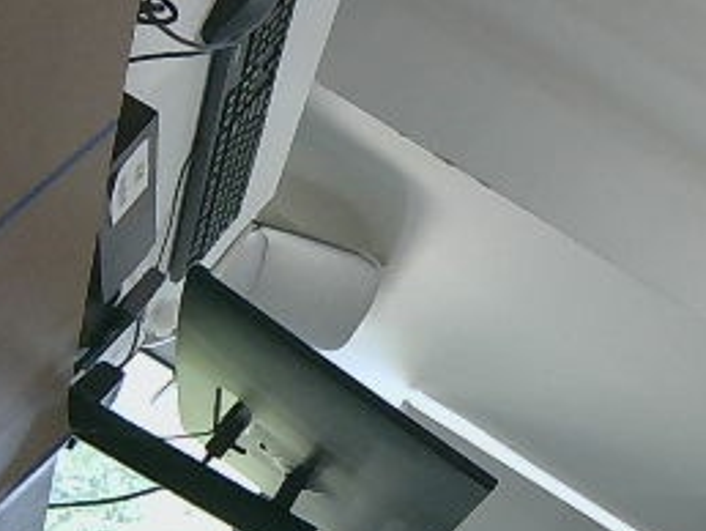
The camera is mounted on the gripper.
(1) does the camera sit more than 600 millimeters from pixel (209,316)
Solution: Yes
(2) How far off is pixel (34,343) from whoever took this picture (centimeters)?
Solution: Around 94.3 centimeters
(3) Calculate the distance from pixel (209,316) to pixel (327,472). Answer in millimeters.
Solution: Around 224 millimeters
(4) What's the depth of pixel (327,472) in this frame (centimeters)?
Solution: Around 125.1 centimeters
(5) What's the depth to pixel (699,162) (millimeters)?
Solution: Around 2583 millimeters
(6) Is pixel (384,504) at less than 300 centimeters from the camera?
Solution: Yes
